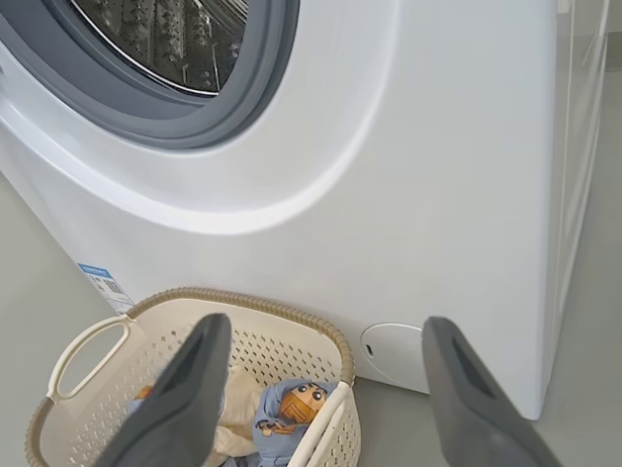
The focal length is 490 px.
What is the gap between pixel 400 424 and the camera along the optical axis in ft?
1.541

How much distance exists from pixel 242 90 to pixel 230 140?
0.055 meters

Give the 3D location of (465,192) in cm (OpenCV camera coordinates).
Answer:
(9.0, -2.4, 28.7)

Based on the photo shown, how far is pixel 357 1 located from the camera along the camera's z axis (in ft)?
0.842

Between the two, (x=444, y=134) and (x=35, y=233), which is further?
(x=35, y=233)

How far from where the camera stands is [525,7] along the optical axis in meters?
0.210

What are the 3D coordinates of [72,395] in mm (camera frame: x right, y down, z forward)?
(-229, 156, 459)

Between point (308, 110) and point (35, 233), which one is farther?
point (35, 233)

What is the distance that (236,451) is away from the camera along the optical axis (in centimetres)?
41.3

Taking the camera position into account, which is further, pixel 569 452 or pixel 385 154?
pixel 569 452

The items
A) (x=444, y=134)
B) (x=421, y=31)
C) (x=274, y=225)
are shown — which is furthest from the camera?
(x=274, y=225)

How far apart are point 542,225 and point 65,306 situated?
29.52 inches

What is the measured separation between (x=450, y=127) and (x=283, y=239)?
0.177 m

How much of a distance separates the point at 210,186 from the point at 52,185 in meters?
0.210

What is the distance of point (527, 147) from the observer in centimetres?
25.2

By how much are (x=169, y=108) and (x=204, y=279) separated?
17.9 centimetres

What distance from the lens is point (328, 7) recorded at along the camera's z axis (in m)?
0.268

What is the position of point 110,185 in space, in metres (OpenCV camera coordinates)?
(-0.199, -0.047, 0.482)

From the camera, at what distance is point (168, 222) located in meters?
0.464

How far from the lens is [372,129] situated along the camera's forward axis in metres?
0.287

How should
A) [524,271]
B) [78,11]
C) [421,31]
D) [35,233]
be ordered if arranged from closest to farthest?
[421,31]
[524,271]
[78,11]
[35,233]

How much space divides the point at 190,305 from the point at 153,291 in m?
0.091

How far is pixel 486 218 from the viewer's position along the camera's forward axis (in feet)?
0.961
